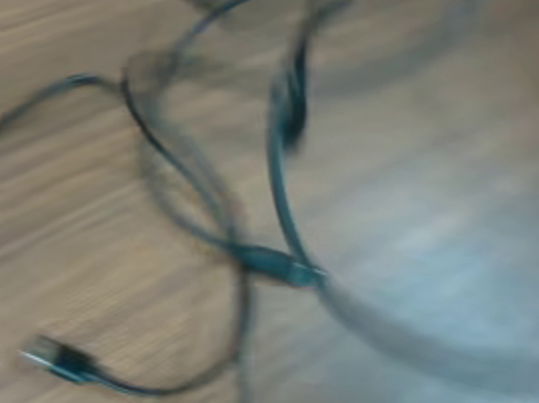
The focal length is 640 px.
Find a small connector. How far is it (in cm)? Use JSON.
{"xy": [50, 352], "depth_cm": 29.5}
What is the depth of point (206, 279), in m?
0.33
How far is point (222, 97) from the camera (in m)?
0.37
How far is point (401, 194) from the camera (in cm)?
38.8
